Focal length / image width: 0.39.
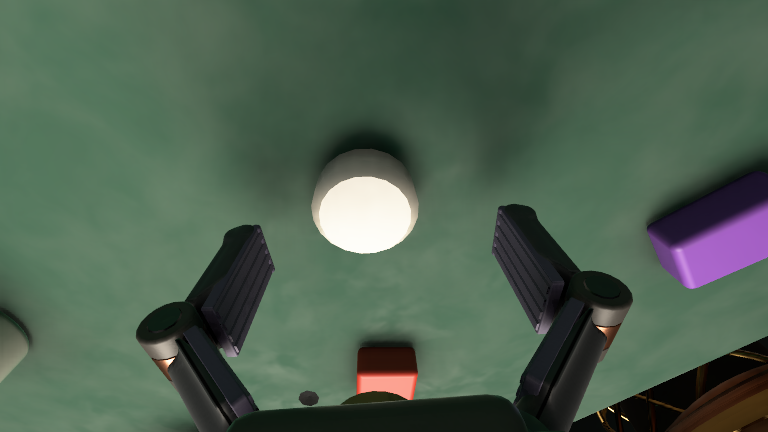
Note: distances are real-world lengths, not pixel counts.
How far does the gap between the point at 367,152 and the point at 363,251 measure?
0.149 ft

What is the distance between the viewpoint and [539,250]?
103mm

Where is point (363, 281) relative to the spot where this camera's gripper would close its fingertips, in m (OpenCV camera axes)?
(-0.011, 0.029, 0.050)

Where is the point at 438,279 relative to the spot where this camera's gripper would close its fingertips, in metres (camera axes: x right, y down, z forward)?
(0.034, 0.028, 0.052)

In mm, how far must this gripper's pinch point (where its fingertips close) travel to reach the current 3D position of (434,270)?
61

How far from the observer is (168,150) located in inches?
5.47

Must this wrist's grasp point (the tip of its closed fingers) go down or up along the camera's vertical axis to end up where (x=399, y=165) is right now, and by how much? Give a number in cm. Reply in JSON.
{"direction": "up", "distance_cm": 3.2}

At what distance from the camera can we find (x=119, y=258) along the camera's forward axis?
17.0 centimetres

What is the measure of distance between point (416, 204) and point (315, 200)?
4.4cm

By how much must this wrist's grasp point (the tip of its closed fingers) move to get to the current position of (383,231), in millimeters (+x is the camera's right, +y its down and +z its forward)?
(1, -2, 6)

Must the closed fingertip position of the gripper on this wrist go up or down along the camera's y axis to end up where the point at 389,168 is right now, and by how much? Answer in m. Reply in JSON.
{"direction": "up", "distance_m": 0.029}

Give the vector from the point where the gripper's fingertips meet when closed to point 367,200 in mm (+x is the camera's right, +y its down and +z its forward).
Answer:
(-6, -16, -3)

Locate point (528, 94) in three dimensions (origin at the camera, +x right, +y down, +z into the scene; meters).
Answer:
(0.060, -0.050, 0.132)

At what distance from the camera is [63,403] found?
0.243 meters

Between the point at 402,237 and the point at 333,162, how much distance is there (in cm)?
4.6

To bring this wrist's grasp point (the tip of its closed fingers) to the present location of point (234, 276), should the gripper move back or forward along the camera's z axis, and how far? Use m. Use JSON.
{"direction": "back", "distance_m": 0.029}

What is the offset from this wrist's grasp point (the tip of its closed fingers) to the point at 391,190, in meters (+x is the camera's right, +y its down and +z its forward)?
(0.004, -0.020, -0.005)

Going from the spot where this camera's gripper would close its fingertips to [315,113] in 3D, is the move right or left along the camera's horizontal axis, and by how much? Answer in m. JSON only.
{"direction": "left", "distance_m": 0.027}

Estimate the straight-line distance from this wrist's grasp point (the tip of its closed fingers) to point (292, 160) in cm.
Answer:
5.3

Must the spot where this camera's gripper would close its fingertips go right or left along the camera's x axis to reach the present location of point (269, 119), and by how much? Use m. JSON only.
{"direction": "left", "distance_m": 0.047}
